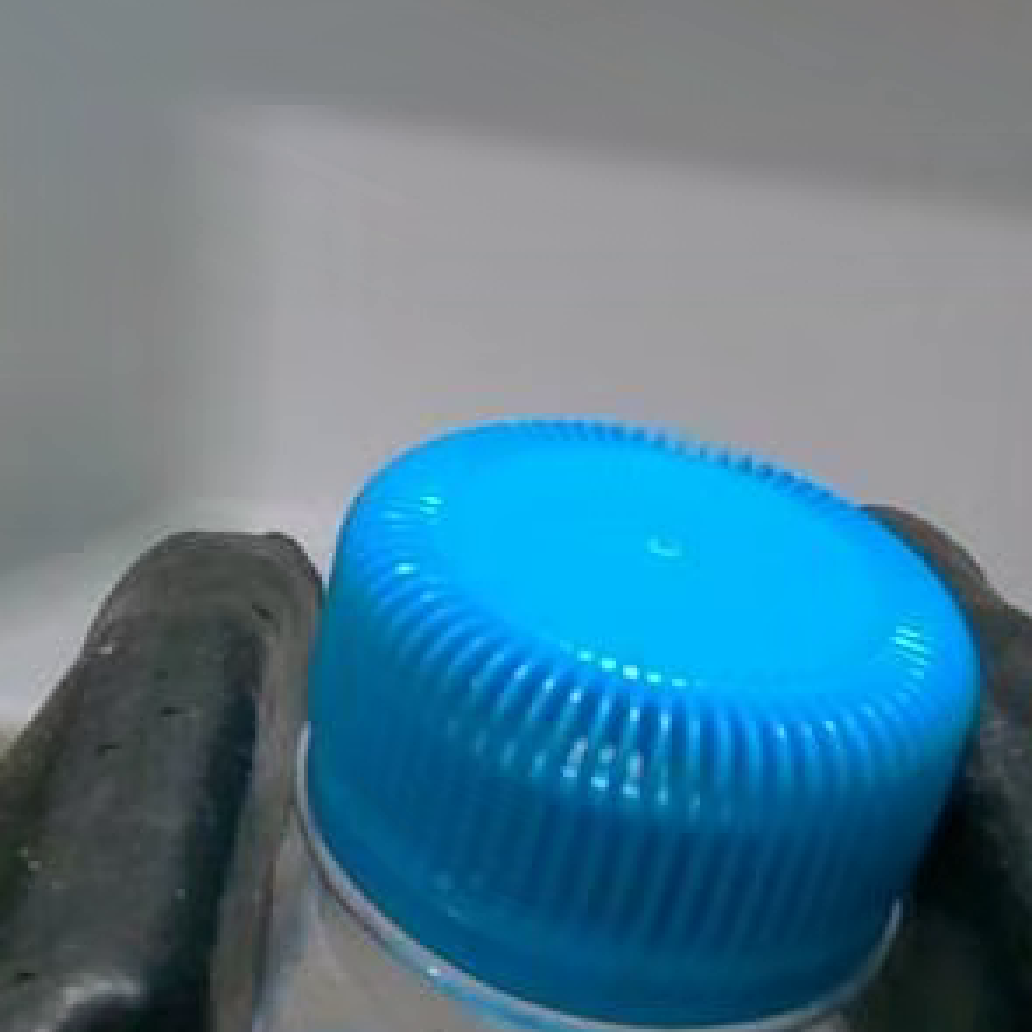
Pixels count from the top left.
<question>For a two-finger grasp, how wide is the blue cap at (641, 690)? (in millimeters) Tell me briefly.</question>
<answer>A gripper closing on the blue cap at (641, 690) needs an opening of about 30 mm.</answer>
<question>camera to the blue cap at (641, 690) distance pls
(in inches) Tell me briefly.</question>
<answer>In camera coordinates, the blue cap at (641, 690) has a depth of 2.4 in.</answer>
